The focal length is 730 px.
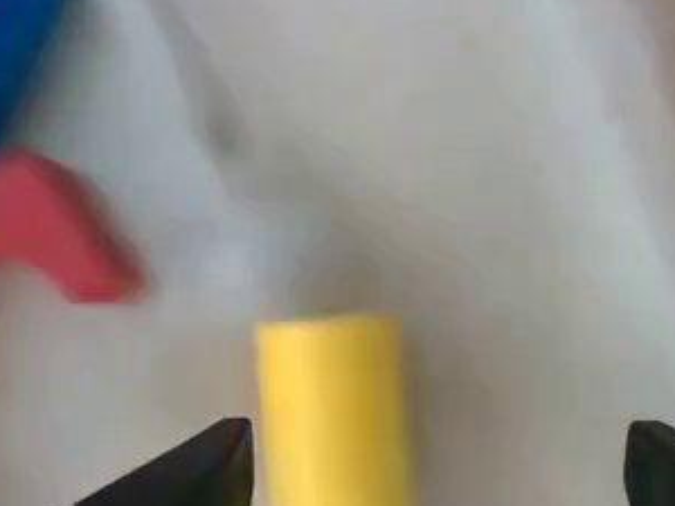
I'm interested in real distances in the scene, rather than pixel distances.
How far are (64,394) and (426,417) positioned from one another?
0.083 metres

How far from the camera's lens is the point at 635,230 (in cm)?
16.9

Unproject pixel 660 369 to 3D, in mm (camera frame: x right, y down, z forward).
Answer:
(77, 28, 167)

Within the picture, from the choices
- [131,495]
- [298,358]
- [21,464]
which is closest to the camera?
[131,495]

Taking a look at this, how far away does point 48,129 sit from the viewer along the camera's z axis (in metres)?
0.170

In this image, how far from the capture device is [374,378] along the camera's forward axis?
140 millimetres

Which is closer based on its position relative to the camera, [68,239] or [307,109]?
[68,239]

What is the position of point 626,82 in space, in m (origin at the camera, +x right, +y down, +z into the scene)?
(0.068, -0.040, 0.172)

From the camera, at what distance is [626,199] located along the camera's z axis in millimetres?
170

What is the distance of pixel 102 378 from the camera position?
0.545 ft

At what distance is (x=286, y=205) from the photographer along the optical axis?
0.169 m

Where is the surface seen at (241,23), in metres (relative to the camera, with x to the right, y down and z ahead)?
(-0.021, -0.052, 0.172)

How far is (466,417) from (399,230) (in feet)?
0.151

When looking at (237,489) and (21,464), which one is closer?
(237,489)

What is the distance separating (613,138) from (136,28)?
113 mm

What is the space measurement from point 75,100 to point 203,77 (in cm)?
2.9

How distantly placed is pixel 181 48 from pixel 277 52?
0.022 m

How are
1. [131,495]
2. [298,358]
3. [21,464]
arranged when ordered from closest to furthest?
[131,495], [298,358], [21,464]

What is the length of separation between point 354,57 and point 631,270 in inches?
3.21

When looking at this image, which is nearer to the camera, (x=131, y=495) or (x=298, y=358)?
(x=131, y=495)

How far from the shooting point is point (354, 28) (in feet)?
0.566

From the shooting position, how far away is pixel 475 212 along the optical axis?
169mm

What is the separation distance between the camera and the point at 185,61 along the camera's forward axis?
0.563 ft
